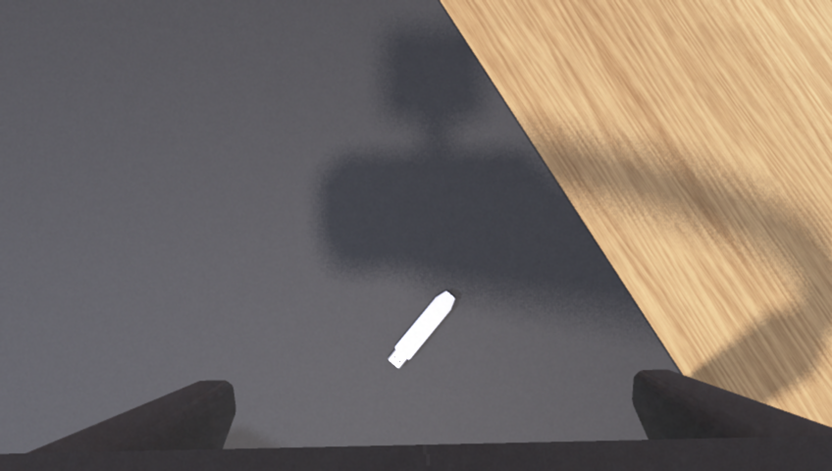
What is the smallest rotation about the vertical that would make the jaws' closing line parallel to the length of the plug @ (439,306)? 48°
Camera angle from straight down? 6°
